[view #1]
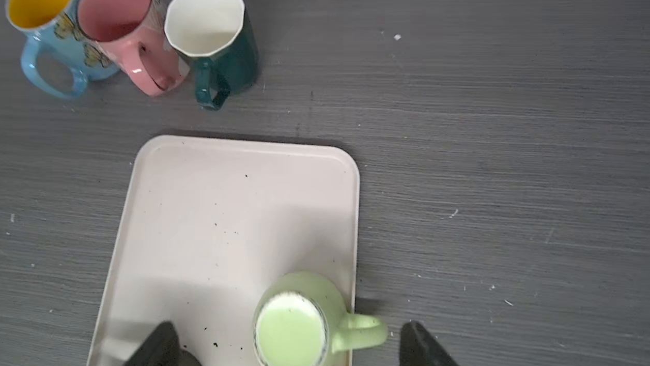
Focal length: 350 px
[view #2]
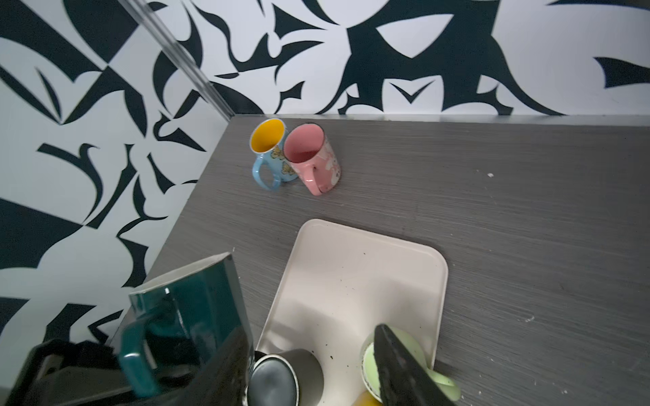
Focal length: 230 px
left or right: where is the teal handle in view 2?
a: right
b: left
b: left
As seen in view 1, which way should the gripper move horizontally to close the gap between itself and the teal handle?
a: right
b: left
b: left
